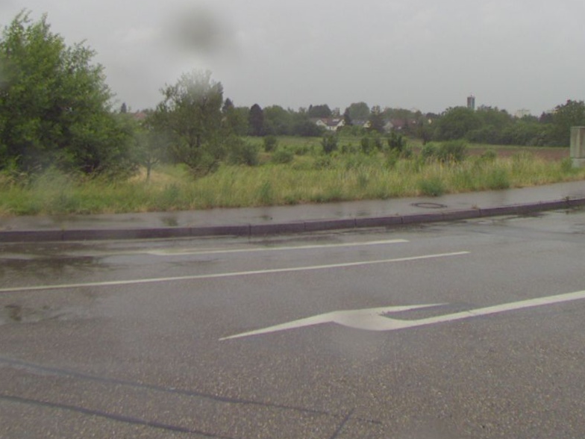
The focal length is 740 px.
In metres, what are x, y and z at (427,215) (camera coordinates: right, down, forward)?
(2.44, -0.10, 13.93)

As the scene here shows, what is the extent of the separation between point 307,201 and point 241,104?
35.0 metres

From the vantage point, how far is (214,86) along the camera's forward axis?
155 ft

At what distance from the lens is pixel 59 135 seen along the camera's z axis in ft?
69.2

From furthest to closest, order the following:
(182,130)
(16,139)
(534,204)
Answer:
(182,130) → (16,139) → (534,204)

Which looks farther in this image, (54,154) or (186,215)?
(54,154)

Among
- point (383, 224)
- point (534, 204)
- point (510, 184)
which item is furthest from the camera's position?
point (510, 184)

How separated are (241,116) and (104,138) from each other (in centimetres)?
2722

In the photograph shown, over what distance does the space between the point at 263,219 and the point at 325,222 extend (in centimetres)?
227

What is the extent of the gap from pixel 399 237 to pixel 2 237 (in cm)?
597

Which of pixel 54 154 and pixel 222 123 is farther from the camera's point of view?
pixel 222 123

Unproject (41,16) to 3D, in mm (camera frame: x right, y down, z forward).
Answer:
(-8792, -6791, 24701)

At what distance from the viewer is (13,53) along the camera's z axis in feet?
75.0

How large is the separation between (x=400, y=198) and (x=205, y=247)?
6587mm

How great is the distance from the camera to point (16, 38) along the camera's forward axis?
20649 mm

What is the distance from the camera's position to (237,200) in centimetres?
1439

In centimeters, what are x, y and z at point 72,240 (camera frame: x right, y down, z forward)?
(-327, 31, 1088)

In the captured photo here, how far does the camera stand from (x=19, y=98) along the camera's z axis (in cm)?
2128

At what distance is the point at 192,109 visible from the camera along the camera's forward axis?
157 ft

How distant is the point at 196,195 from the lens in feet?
47.7

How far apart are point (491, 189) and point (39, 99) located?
13.0 metres

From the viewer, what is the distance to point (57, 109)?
2228 centimetres

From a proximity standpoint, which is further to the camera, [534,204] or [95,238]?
[534,204]
